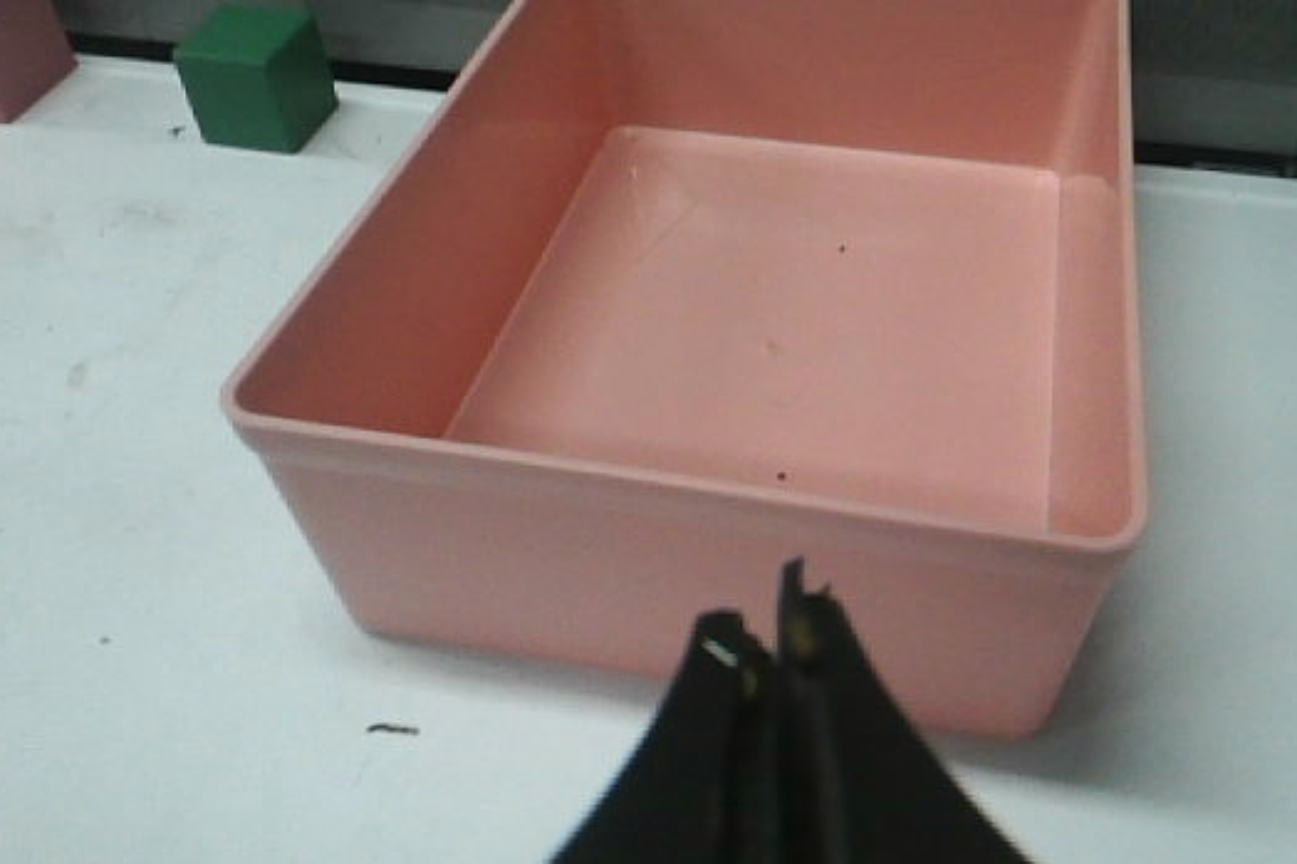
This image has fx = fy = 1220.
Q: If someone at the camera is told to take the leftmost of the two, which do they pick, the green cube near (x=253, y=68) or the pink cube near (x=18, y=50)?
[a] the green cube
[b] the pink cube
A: b
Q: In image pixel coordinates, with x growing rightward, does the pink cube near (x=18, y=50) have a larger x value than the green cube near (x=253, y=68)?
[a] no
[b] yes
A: a
